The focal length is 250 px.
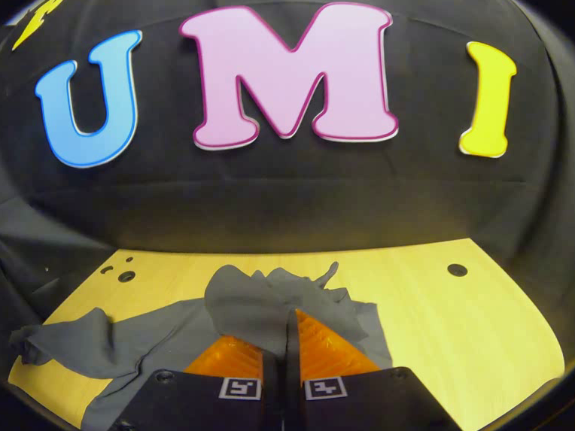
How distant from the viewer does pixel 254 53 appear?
30.1 cm

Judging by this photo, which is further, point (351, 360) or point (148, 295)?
point (148, 295)

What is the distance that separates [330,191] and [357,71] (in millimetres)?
266

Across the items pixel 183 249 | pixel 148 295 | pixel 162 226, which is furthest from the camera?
pixel 183 249

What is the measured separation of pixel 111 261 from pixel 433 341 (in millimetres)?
870

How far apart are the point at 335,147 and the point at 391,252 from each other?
1.165 feet

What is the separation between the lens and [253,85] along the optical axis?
33.5 cm

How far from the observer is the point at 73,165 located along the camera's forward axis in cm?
37.8

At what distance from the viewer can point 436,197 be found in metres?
0.482

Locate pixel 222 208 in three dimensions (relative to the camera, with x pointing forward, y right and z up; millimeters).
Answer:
(501, -139, 16)

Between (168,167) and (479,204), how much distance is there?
2.493 ft

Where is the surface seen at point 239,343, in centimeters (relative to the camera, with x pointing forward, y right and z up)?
(10.2, -2.3, -7.2)

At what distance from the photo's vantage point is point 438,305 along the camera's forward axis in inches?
15.16

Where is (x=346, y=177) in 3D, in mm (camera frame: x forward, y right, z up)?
(451, 115, 83)

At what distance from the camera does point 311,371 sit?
7.8cm

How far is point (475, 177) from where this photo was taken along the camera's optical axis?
1.449 feet

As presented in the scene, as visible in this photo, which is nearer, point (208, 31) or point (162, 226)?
point (208, 31)

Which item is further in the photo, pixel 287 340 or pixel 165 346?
pixel 165 346

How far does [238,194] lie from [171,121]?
8.33 inches

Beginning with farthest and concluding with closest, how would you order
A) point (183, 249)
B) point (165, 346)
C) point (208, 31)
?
point (183, 249), point (165, 346), point (208, 31)

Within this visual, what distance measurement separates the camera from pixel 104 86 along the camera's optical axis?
0.283 meters

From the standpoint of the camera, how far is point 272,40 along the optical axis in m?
0.288

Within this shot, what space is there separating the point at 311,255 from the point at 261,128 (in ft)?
1.214
